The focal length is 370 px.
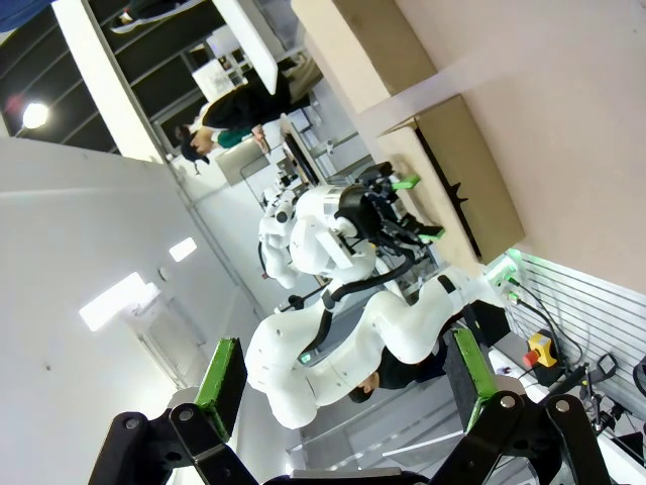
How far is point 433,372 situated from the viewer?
9.780 ft

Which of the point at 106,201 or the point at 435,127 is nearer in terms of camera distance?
the point at 435,127

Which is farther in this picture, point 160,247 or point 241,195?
point 241,195

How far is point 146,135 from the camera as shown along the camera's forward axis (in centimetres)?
525.6

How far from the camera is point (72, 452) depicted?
1.36m

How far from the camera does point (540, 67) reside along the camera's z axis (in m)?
0.29

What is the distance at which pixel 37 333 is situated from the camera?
1.60 meters

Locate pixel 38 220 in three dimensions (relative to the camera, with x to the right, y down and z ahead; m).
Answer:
(-1.999, -0.214, 2.040)

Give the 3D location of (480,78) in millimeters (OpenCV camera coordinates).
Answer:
(200, -218, 399)

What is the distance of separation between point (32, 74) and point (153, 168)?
3150 mm

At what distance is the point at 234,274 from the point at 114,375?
3870 millimetres

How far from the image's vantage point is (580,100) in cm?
27.0

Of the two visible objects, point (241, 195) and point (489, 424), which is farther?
point (241, 195)

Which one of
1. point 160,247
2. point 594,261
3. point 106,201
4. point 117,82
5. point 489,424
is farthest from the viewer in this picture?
point 117,82

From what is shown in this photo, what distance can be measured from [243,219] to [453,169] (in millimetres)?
5593

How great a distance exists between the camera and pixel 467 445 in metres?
0.09

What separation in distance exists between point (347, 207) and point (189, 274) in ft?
13.14

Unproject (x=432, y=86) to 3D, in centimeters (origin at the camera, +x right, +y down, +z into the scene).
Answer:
(17.2, -25.8, 52.0)

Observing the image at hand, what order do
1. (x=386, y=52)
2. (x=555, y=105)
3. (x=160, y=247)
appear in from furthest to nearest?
(x=160, y=247) > (x=386, y=52) > (x=555, y=105)

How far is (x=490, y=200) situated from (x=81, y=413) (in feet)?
7.08

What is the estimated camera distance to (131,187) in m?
3.94

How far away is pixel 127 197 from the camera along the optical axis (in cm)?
370.6

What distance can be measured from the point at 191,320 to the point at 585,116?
3712 millimetres
